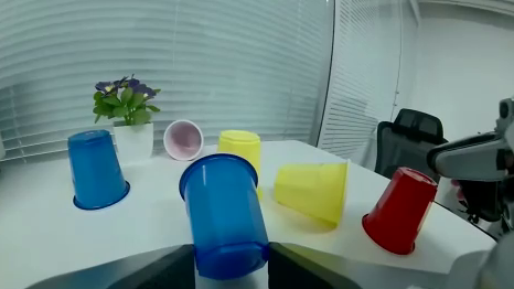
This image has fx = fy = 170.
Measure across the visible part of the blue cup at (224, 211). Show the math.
Real size ≈ 8.8 cm
Endpoints: (211, 154), (239, 277)
Size in pixels = √((239 - 211)² + (277 - 154)²) = 126 px
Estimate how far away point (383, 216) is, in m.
0.138
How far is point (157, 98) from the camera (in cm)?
33.0
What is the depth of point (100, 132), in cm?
15.6
